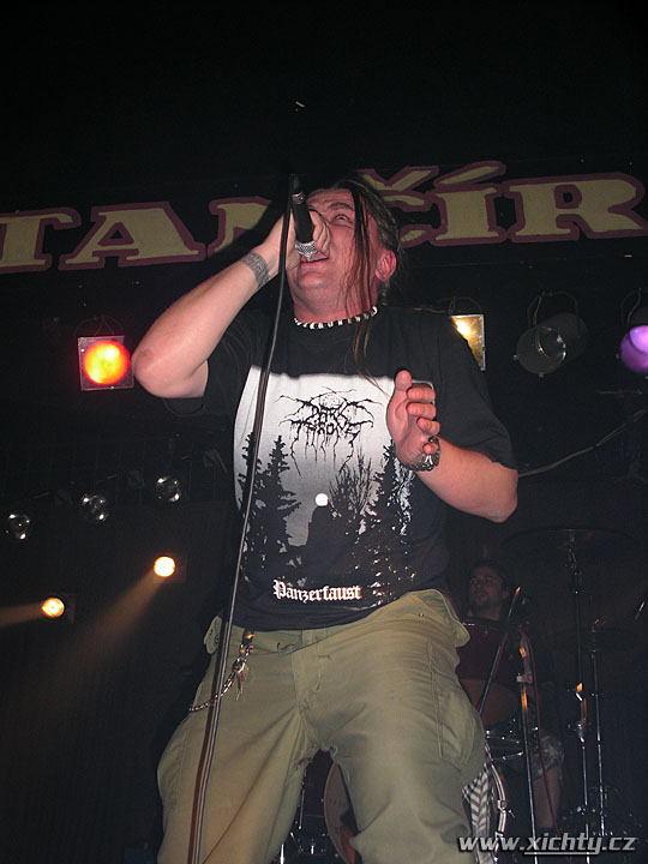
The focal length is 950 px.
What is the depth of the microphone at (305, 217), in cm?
166.0
